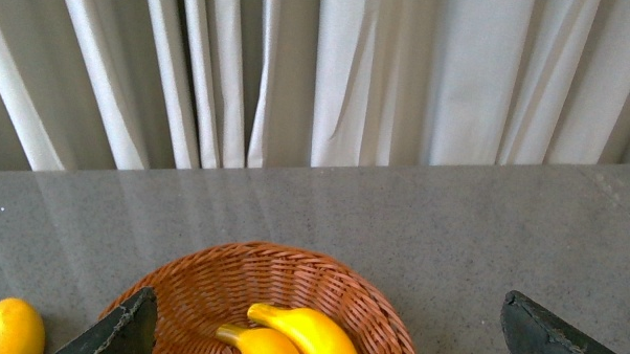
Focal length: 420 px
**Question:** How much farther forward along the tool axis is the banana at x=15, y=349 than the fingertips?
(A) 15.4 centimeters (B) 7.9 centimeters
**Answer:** (A)

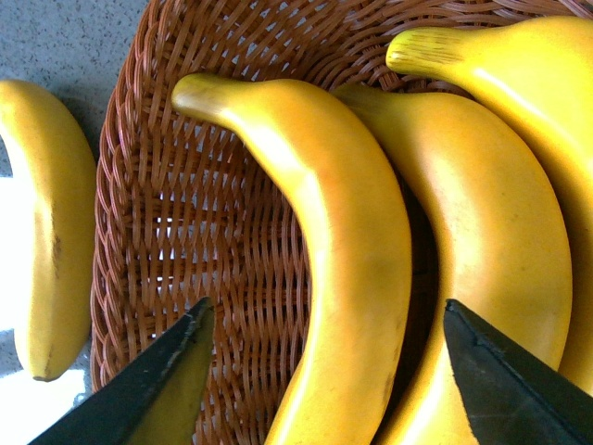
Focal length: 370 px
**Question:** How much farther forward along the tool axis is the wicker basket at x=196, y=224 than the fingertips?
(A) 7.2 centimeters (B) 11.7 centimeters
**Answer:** (A)

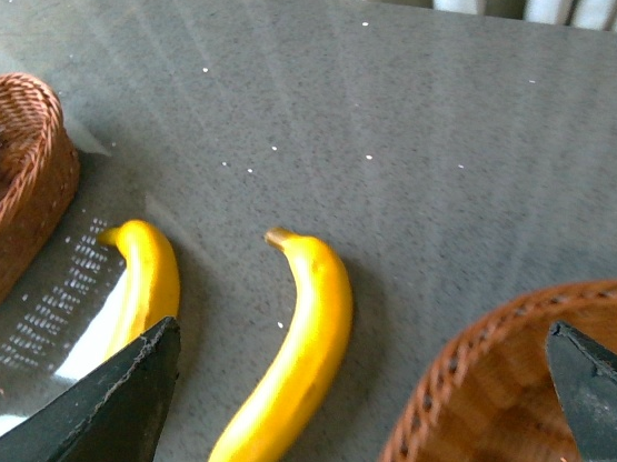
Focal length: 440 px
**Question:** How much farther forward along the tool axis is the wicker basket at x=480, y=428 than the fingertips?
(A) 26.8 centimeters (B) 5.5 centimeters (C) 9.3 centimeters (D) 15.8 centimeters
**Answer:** (C)

